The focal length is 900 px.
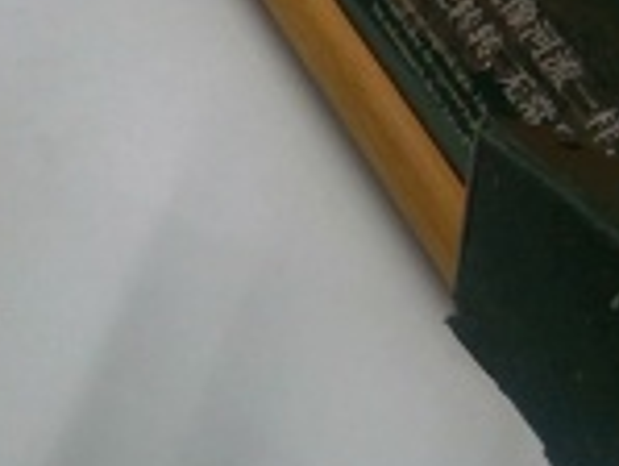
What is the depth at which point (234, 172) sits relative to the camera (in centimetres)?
20.7

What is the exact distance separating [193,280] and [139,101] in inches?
1.83

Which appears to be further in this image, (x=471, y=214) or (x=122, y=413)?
(x=122, y=413)

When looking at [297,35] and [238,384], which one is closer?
[238,384]

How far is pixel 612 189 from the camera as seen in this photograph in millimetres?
95

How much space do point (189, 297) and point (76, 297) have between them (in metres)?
0.024

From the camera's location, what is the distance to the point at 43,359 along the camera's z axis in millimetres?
174

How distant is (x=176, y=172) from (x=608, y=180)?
12.1 centimetres

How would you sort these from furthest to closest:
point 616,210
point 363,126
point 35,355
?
point 363,126, point 35,355, point 616,210

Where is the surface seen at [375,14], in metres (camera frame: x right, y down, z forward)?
(0.014, -0.049, 0.207)

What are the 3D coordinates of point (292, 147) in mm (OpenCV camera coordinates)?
(-5, -20, 215)

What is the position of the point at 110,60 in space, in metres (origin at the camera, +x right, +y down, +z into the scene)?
(-0.048, -0.041, 0.211)

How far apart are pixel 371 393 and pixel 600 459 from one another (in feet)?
0.343

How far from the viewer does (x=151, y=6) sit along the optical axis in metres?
0.222

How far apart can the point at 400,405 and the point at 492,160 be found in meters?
0.098

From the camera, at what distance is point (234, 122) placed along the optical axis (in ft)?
0.700

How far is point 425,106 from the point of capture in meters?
0.203

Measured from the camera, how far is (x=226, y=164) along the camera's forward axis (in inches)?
8.16

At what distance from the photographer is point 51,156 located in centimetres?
19.4

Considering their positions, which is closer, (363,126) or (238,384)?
(238,384)

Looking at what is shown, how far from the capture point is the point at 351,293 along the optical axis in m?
0.201

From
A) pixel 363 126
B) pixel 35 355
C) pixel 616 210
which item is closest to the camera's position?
pixel 616 210

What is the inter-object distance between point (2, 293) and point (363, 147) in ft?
0.286
